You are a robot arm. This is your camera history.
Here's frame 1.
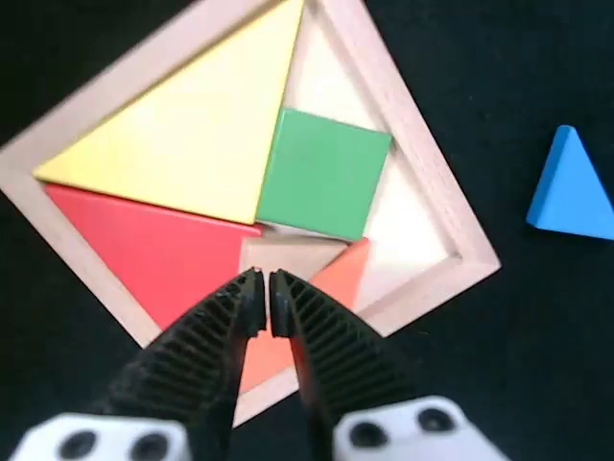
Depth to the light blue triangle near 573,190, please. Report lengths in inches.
~5.7 inches
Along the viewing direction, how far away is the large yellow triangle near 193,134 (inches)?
~5.4 inches
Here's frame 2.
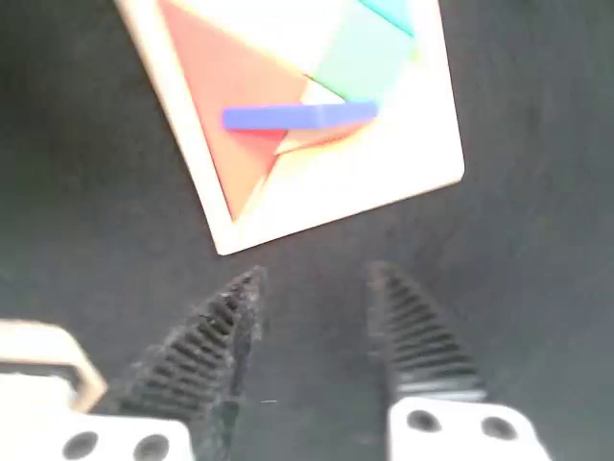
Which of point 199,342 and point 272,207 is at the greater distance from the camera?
point 272,207
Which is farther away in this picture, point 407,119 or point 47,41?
point 407,119
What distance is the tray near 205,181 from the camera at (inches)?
~7.4 inches
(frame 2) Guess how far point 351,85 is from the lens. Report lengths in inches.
~7.5 inches
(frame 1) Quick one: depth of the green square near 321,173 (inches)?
~5.5 inches
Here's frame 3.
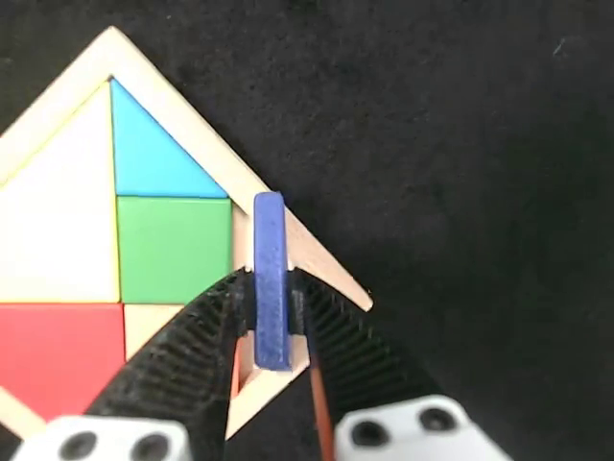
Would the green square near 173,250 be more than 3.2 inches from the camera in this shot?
yes
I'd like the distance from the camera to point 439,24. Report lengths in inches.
~5.6 inches
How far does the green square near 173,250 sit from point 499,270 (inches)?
~4.6 inches
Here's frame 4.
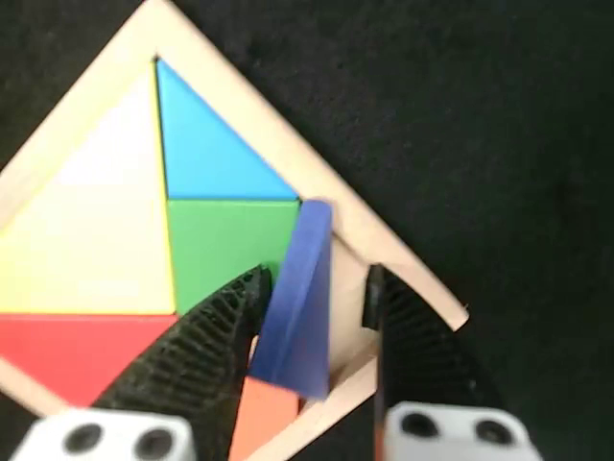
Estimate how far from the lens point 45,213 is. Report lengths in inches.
~4.8 inches
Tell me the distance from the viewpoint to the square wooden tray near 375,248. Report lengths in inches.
~4.9 inches
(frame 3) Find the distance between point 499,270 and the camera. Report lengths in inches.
~6.4 inches
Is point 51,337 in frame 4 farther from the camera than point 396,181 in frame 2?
no
